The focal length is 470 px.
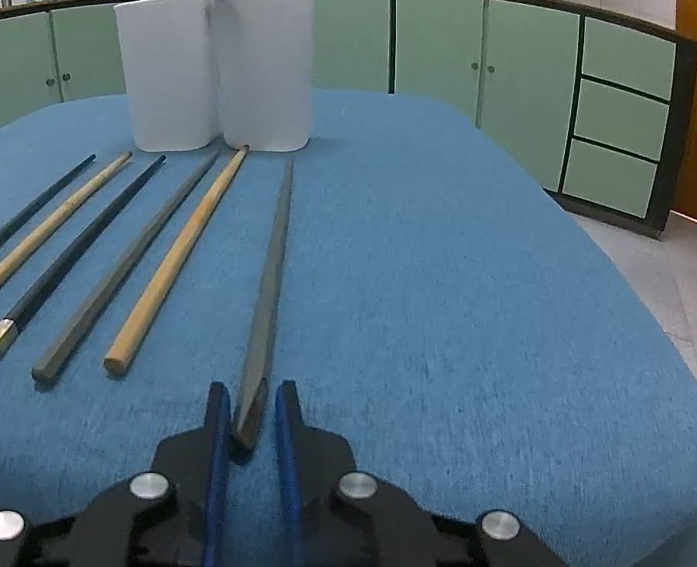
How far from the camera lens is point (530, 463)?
118mm

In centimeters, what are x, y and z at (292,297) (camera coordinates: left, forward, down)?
(2.1, 17.7, 0.5)

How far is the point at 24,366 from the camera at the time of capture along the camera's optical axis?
0.422ft

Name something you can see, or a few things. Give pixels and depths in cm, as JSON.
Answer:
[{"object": "light wooden chopstick", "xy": [9, 264], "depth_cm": 17.2}, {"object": "thin grey chopstick", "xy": [272, 273], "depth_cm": 18.2}]

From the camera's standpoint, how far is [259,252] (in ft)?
0.666

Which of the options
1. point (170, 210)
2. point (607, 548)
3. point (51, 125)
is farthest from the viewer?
point (51, 125)

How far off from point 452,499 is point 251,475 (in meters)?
0.052

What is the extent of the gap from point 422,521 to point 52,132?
508mm

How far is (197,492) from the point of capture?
0.071 meters

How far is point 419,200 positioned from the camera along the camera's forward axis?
268mm

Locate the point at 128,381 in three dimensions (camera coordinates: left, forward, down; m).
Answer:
(0.067, 0.130, 0.031)

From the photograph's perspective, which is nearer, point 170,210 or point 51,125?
point 170,210

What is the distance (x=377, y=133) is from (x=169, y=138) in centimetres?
17.8

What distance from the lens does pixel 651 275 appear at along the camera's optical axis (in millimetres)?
1297

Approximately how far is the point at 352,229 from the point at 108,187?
0.160m

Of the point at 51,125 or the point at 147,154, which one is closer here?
the point at 147,154

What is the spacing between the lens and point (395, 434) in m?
0.125

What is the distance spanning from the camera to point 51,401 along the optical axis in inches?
4.67
